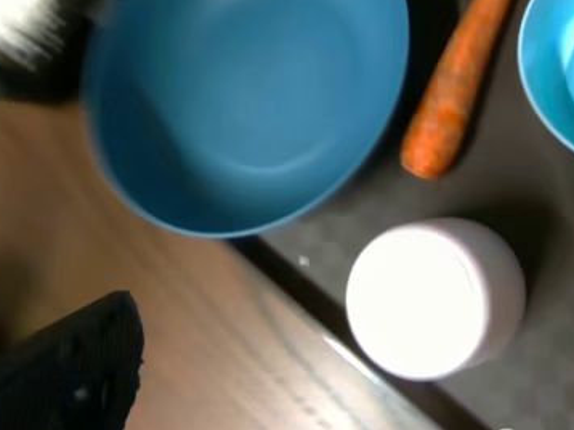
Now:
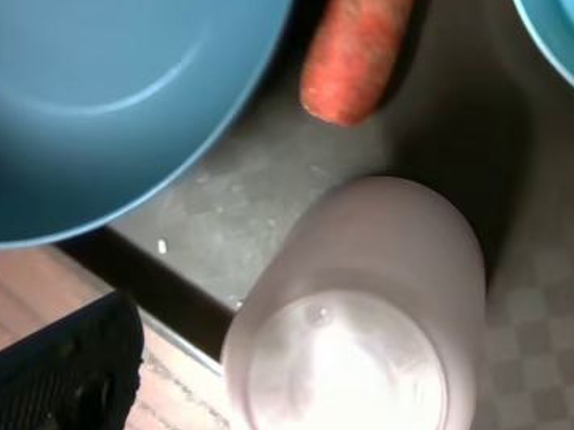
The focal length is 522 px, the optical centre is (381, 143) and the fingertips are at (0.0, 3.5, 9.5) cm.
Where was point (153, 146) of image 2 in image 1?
[301, 188]
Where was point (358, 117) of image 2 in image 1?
[436, 173]
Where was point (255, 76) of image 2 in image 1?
[370, 145]
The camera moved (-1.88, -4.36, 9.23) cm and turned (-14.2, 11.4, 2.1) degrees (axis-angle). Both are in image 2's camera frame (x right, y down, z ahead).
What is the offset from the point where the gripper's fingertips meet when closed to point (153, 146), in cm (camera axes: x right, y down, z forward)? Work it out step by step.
In image 1: (301, 188)
Lens distortion: small
Corrected for the turn = (301, 188) rotated by (14.2, -11.4, -2.1) degrees = (187, 61)
Disparity in y = 61 − 146 = -85 px
Pixels from centre = 61 − 143 = -82 px
Depth = (focal length × move down − pixels from centre × move ahead) / disparity = (522 × (-4.36) − (-82) × 9.23) / (-85) = (-2275.92 − (-756.86)) / (-85) = -1519.06 / (-85) = 17.9 cm
Right of the camera = (x − centre x) × depth / focal length = (153 − 381) × 17.9 / 522 = -7.8 cm
Down from the camera = (y − centre y) × depth / focal length = (146 − 143) × 17.9 / 522 = 0.1 cm
From the fingertips = (right, down, depth) − fingertips = (-7.8, 0.1, 17.9) − (0.0, 3.5, 9.5) = (-7.8, -3.4, 8.4) cm
Between the fingers? no
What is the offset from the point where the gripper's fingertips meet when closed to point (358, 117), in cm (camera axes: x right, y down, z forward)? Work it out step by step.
In image 1: (436, 173)
Lens distortion: small
Corrected for the turn = (436, 173) rotated by (14.2, -11.4, -2.1) degrees = (330, 42)
Disparity in y = 42 − 117 = -75 px
Pixels from centre = 42 − 143 = -101 px
Depth = (focal length × move down − pixels from centre × move ahead) / disparity = (522 × (-4.36) − (-101) × 9.23) / (-75) = (-2275.92 − (-932.23)) / (-75) = -1343.69 / (-75) = 17.9 cm
Right of the camera = (x − centre x) × depth / focal length = (358 − 381) × 17.9 / 522 = -0.8 cm
Down from the camera = (y − centre y) × depth / focal length = (117 − 143) × 17.9 / 522 = -0.9 cm
From the fingertips = (right, down, depth) − fingertips = (-0.8, -0.9, 17.9) − (0.0, 3.5, 9.5) = (-0.8, -4.4, 8.4) cm
Between the fingers? no
